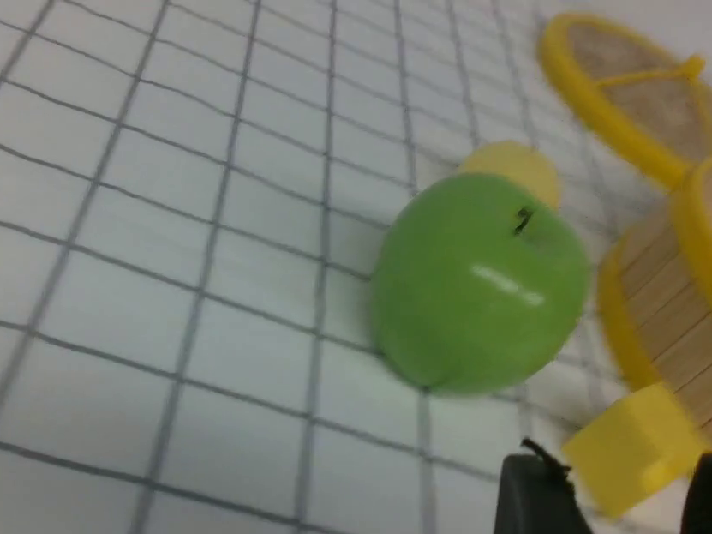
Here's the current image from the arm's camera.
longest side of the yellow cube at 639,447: 5.1 cm
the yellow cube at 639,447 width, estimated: 3.5 cm
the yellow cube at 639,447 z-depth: 29.1 cm
